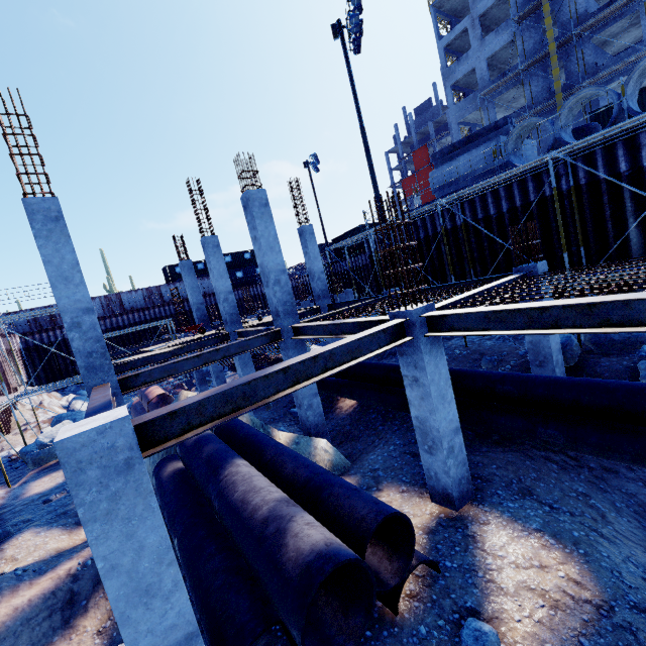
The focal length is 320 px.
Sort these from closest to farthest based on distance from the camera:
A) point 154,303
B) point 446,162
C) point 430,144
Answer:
point 446,162
point 154,303
point 430,144

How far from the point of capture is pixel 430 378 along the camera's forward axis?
228 inches

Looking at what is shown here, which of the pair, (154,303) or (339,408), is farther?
(154,303)

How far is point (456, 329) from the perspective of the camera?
17.5 feet

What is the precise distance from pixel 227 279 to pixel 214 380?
715 cm

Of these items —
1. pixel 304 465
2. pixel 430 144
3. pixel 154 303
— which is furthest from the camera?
pixel 430 144

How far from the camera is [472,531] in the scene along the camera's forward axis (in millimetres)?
5465

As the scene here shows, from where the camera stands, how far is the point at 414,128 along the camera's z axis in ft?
219

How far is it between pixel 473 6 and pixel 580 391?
42994mm

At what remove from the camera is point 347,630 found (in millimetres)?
3574

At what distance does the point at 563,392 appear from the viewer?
6.25 meters

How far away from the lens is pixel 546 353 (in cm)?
875

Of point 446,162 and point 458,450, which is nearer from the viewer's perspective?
point 458,450

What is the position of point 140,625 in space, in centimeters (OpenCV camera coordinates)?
(-179, 297, 318)

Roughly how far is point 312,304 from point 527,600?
139 ft

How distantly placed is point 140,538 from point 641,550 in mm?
7370

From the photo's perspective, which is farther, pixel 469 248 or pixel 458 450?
pixel 469 248

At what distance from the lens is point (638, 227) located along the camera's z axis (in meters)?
9.94

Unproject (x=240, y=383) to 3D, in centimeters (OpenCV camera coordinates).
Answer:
(-102, 75, 402)

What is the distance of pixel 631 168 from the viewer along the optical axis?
9734 mm

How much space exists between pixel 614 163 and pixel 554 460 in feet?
30.7

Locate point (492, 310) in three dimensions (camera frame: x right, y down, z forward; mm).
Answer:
(2427, -181, 4637)

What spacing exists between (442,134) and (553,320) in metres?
69.8
